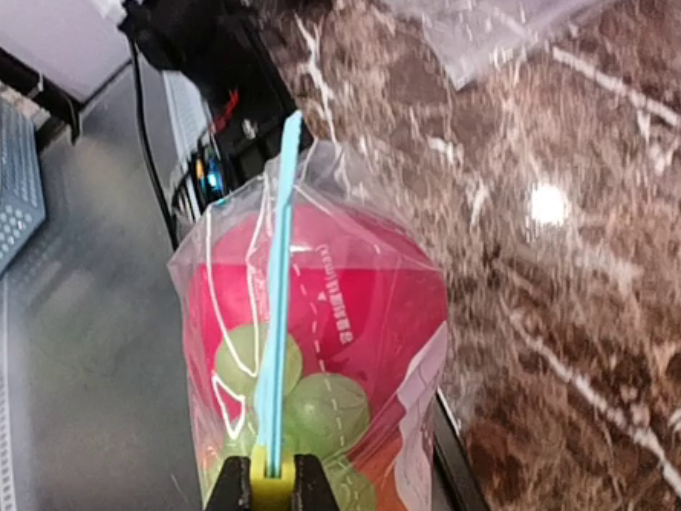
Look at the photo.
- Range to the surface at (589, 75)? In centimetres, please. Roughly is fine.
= 32
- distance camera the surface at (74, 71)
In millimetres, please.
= 633
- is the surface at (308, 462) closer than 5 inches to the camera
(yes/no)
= Yes.
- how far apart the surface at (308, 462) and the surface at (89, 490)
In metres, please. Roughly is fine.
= 0.42
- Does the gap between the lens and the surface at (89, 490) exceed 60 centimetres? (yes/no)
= No.
